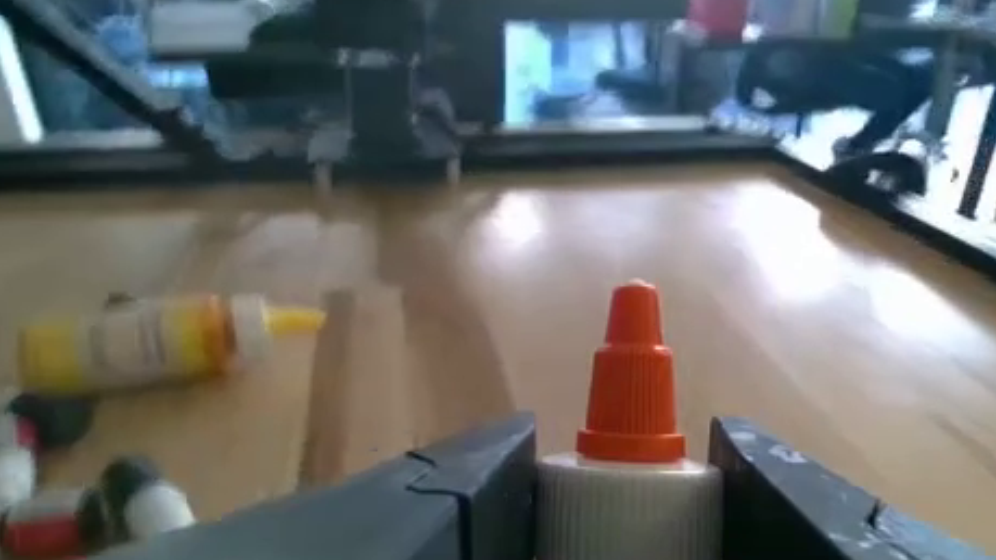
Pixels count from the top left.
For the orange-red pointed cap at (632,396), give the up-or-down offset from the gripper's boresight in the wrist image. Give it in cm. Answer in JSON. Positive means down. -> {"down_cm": -1.2}
